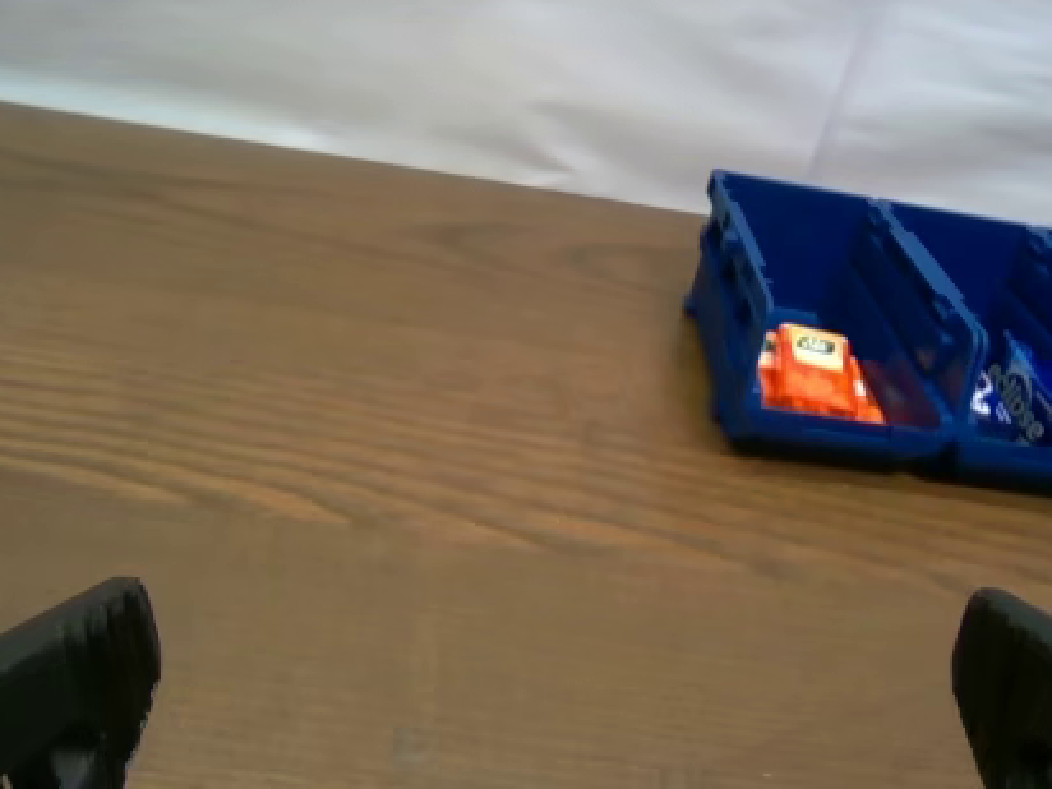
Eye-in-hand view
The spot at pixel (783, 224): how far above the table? Its height is 60 mm.
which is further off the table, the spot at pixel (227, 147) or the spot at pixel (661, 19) It's the spot at pixel (661, 19).
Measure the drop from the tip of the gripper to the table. The tips are 162 mm up.
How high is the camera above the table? The camera is at 244 mm.
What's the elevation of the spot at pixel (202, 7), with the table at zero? Its height is 88 mm.
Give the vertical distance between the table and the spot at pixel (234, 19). Its height is 84 mm.
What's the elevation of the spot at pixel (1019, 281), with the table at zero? Its height is 55 mm.
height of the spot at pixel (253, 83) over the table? Its height is 42 mm.
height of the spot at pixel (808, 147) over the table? It's 67 mm up.
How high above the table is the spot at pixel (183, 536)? Its height is 0 mm.
